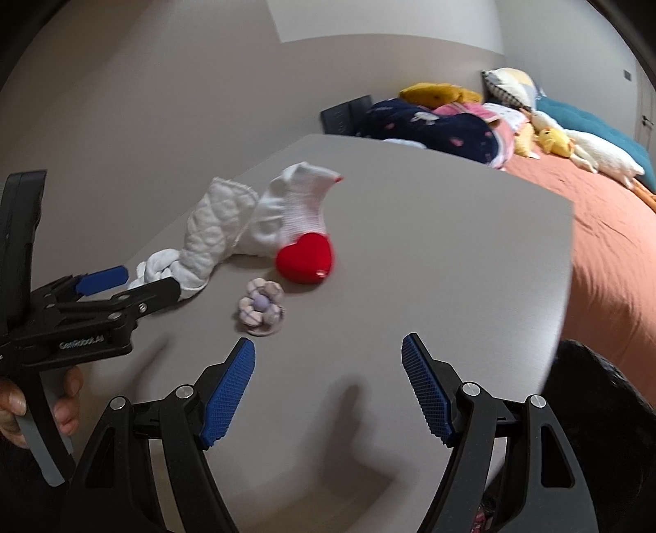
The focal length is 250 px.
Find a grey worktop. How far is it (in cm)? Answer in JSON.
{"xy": [431, 254], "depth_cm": 19.1}
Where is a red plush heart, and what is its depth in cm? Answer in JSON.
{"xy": [304, 258], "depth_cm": 19.2}
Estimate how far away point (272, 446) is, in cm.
12.5
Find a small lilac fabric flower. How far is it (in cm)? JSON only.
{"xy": [260, 310], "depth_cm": 18.2}
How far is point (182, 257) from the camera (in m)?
0.203
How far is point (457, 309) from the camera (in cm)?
15.6
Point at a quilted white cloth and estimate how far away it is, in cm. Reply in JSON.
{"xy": [213, 230], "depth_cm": 20.0}
